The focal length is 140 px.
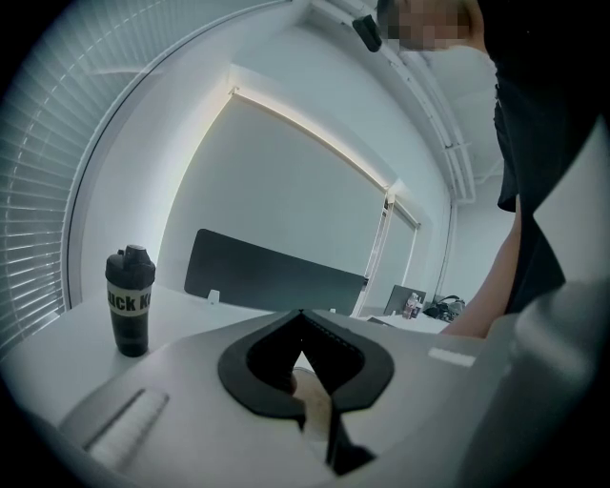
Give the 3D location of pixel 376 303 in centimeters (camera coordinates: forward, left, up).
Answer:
(122.7, -68.7, -58.2)

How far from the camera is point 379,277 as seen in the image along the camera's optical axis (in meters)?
1.210

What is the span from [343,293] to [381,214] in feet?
2.484

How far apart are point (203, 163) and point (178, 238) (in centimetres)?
35.1

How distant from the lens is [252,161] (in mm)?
616

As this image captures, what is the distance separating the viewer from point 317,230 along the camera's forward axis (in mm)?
815

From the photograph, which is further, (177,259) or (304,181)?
(304,181)

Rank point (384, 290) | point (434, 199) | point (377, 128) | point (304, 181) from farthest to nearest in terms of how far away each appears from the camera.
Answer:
point (434, 199)
point (384, 290)
point (377, 128)
point (304, 181)

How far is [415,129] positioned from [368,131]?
1.172 m

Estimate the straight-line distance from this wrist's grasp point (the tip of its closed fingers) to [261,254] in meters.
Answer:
0.421

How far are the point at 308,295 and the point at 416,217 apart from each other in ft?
5.158

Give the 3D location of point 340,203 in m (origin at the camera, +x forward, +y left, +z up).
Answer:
(0.872, -0.232, 0.246)

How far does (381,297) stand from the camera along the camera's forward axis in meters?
1.266

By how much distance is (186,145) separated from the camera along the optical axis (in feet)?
1.417

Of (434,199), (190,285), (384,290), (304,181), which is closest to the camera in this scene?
(190,285)

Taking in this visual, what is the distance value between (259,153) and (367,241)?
90.5cm

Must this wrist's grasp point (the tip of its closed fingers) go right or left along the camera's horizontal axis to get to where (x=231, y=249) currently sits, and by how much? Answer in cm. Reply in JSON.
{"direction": "left", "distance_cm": 25.3}

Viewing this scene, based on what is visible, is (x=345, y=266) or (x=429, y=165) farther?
(x=429, y=165)

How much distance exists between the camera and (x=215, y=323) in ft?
1.164

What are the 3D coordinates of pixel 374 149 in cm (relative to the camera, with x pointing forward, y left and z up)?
(78.7, -45.8, 61.0)

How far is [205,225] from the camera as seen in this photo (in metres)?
0.557

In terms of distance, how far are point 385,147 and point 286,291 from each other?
1.147 meters

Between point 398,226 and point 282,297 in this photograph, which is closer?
point 282,297

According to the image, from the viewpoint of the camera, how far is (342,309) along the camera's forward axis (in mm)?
699

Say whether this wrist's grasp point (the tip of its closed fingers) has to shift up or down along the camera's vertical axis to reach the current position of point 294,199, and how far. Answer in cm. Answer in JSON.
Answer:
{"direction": "up", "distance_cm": 27.9}

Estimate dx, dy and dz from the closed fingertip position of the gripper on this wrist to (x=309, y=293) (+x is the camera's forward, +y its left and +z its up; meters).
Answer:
(0.491, -0.016, -0.165)

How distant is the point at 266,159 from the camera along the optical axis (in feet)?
2.114
